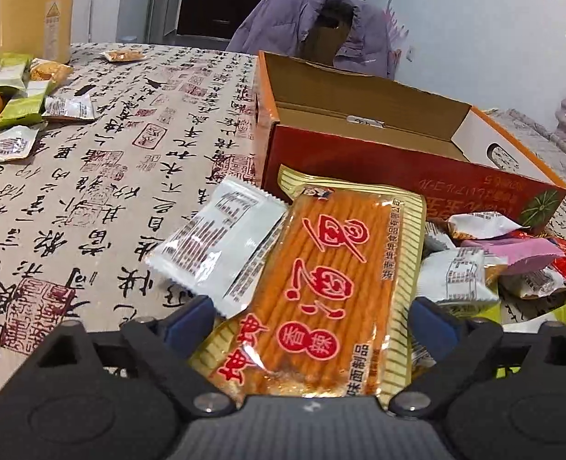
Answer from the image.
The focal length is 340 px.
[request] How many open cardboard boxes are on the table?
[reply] One
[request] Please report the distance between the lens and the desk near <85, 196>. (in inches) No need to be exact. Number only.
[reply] 9
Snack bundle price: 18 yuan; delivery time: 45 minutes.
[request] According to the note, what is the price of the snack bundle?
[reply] The snack bundle costs 18 yuan.
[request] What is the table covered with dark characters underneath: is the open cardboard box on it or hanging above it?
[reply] The open cardboard box is on the table.
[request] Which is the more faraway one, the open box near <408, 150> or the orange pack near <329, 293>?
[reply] open box
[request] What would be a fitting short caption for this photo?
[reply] Gripper reaching for a snack packet
